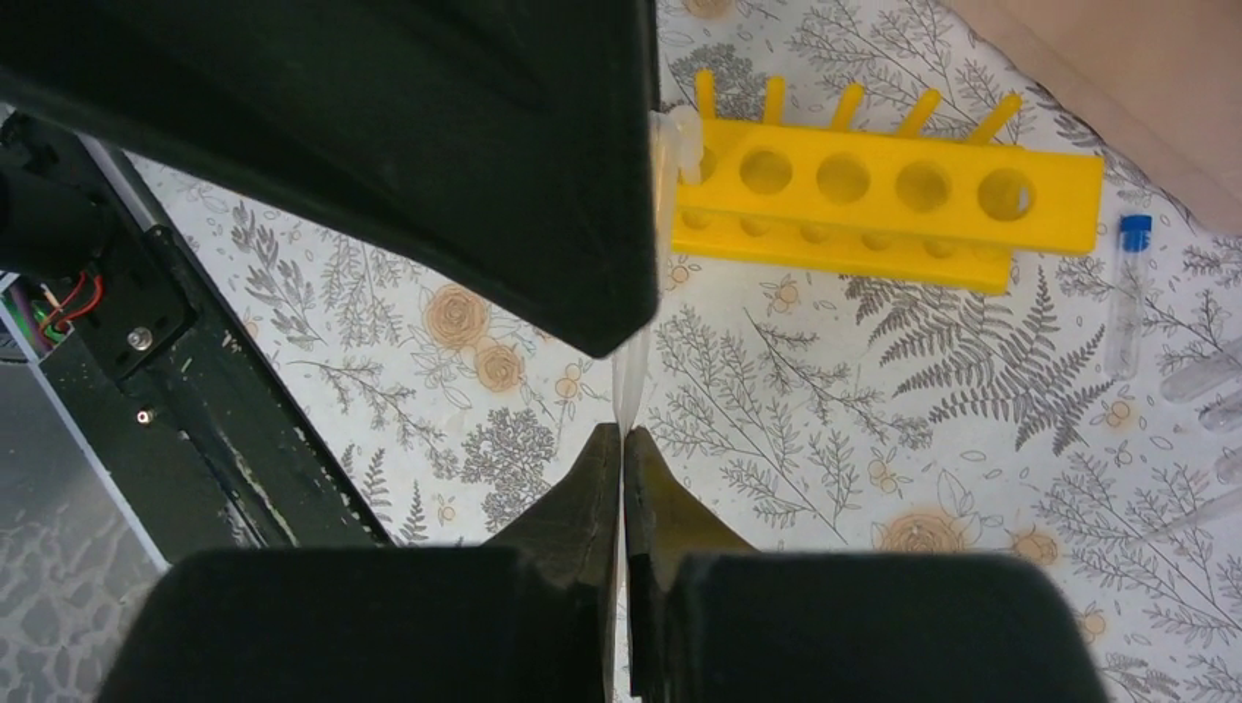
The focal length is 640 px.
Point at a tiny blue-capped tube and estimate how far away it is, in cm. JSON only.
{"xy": [1124, 343], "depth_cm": 32.1}
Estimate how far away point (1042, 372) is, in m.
0.329
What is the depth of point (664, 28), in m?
0.371
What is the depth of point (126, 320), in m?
0.402
